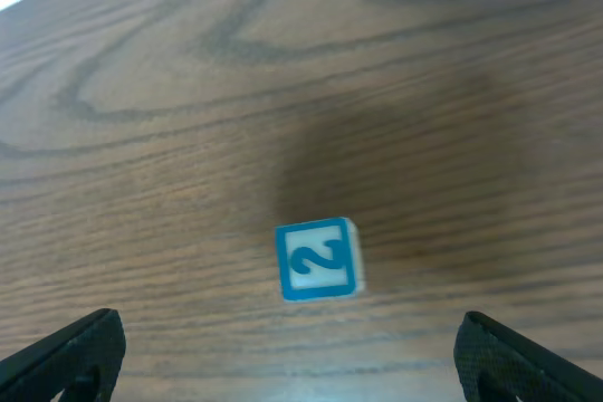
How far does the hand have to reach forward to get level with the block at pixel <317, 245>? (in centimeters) 4.7 cm.
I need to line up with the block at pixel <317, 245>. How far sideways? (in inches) Right: 0.5 in.
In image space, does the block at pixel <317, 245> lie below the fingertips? No.
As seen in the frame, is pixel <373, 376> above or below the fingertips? Below.
